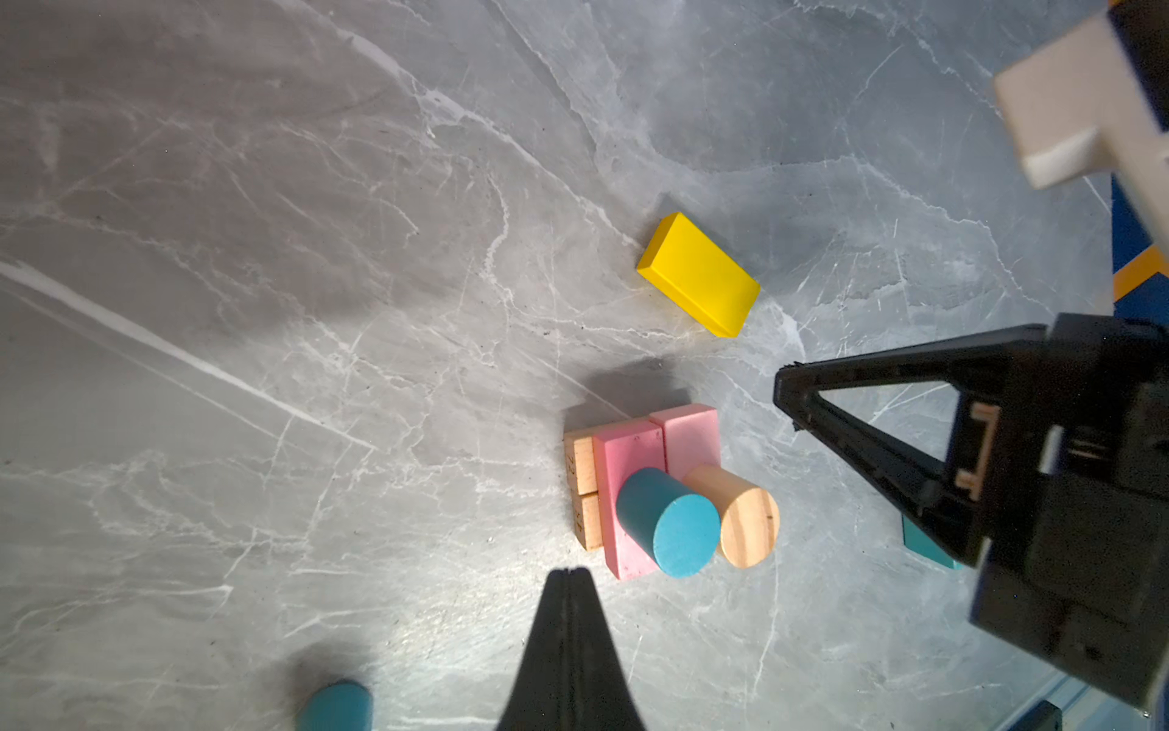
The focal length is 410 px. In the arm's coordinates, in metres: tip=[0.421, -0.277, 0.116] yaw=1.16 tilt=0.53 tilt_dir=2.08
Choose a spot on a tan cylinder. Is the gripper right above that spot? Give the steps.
Tan cylinder: at (749, 511)
Where the gripper would land: (492, 467)
Gap right in the picture ≈ 0.092 m
Gap up in the picture ≈ -0.009 m
Picture right, in the arm's axes = (cos(yaw), sin(yaw)) = (cos(1.16), sin(1.16)) = (0.399, 0.917)
Picture up, in the arm's axes = (-sin(yaw), cos(yaw)) = (-0.917, 0.399)
Move = gap right × picture right + gap up × picture up = 0.092 × (0.399, 0.917) + (-0.009) × (-0.917, 0.399) = (0.045, 0.081) m
Target = tip + move = (0.421, -0.277) + (0.045, 0.081) = (0.466, -0.196) m
Distance to move = √(0.045² + 0.081²) = 0.093 m
Lined up (within 0.02 m)? 0.093 ≥ 0.02, so no
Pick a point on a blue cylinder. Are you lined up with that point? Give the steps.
Blue cylinder: at (667, 516)
Where the gripper would land: (492, 467)
Gap right in the picture ≈ 0.053 m
Gap up in the picture ≈ -0.005 m
Picture right, in the arm's axes = (cos(yaw), sin(yaw)) = (cos(1.16), sin(1.16)) = (0.399, 0.917)
Picture up, in the arm's axes = (-sin(yaw), cos(yaw)) = (-0.917, 0.399)
Move = gap right × picture right + gap up × picture up = 0.053 × (0.399, 0.917) + (-0.005) × (-0.917, 0.399) = (0.026, 0.047) m
Target = tip + move = (0.421, -0.277) + (0.026, 0.047) = (0.447, -0.230) m
Distance to move = √(0.026² + 0.047²) = 0.054 m
Lined up (within 0.02 m)? 0.054 ≥ 0.02, so no
